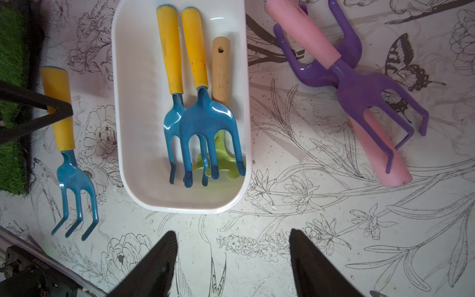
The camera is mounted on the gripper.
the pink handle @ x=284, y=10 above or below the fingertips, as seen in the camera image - above
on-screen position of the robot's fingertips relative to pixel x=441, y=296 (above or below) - above
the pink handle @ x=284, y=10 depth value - 180 mm
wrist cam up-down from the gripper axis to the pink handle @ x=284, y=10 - 129 mm up
